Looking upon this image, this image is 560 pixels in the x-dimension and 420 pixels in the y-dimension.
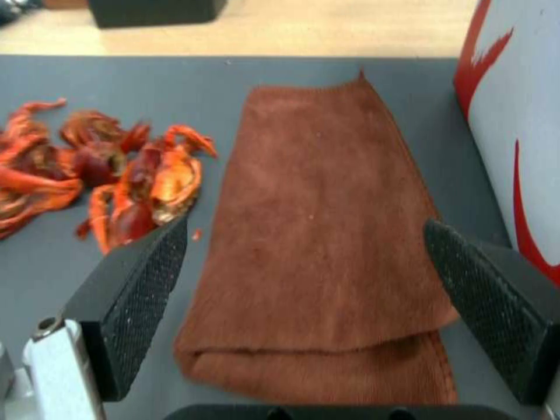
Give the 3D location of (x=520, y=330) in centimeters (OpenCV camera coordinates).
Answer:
(6.2, 2.3, 7.3)

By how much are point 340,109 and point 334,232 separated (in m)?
0.112

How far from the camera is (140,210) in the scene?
0.651 feet

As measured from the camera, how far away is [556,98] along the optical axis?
126 mm

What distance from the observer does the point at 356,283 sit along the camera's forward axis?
0.510 feet

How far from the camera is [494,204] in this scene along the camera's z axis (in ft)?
0.659

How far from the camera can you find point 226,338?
14.0cm

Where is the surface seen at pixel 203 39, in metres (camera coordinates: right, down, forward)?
(-0.123, -0.206, 0.454)

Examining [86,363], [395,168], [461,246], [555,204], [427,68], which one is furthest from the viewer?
[427,68]

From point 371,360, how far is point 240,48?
0.383m

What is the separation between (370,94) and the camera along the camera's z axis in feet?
0.841

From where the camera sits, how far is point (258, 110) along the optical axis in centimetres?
26.0

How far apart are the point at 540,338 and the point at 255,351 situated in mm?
109

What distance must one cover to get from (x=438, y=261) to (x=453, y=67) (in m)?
0.299

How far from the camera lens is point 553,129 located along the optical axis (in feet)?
0.421

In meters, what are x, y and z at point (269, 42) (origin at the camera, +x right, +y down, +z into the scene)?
(-0.015, -0.189, 0.424)

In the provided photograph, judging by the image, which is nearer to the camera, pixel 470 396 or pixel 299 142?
pixel 470 396

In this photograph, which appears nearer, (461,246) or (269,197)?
(461,246)

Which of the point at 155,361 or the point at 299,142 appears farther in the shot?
the point at 299,142

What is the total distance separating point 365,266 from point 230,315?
7.8cm

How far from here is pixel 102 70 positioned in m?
0.401

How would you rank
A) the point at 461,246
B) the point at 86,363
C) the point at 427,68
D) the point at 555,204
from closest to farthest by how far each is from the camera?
the point at 86,363
the point at 461,246
the point at 555,204
the point at 427,68

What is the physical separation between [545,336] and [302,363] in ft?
0.311
